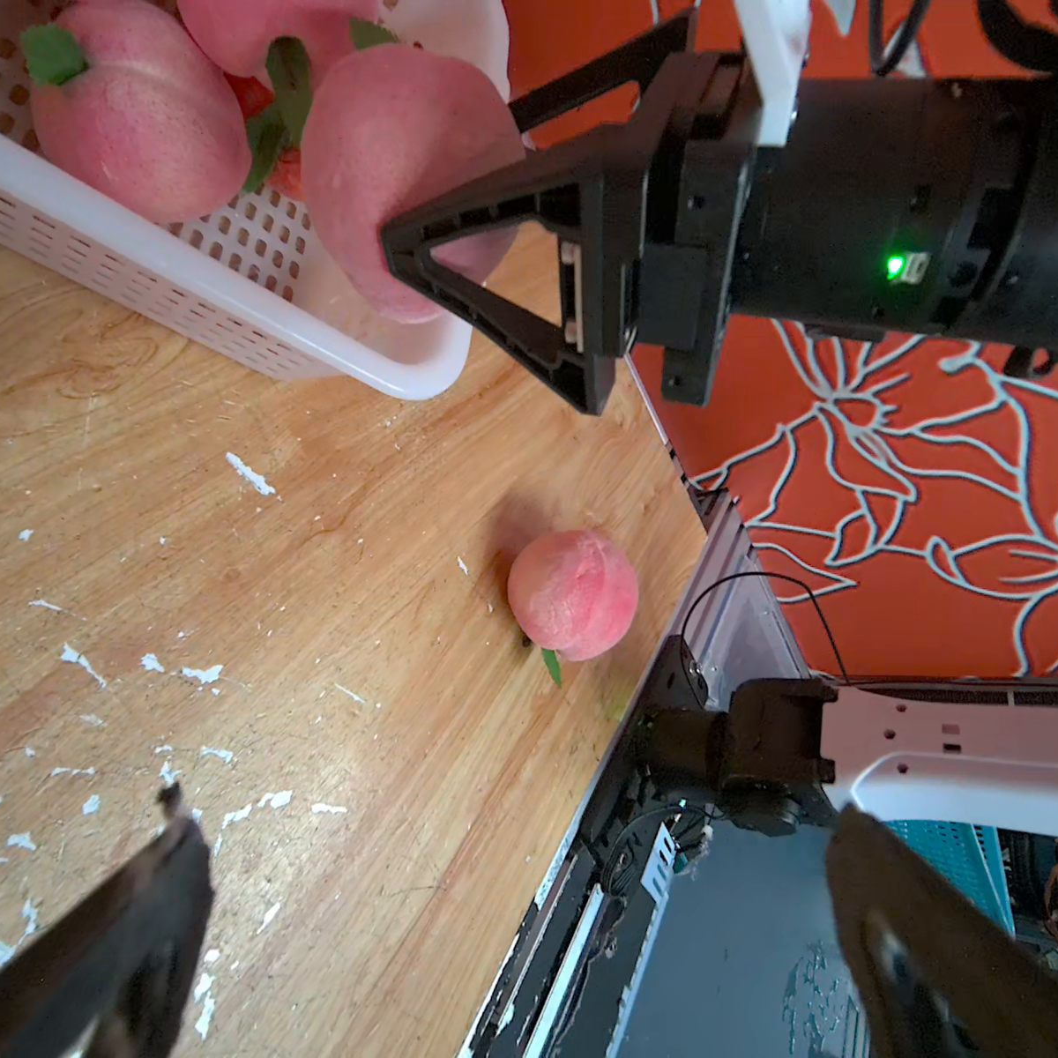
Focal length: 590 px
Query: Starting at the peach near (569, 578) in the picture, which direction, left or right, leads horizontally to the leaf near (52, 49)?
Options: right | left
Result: left
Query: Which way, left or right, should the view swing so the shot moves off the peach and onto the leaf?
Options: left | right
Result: left
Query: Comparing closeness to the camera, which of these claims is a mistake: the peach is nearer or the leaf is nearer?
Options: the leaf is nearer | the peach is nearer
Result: the peach is nearer
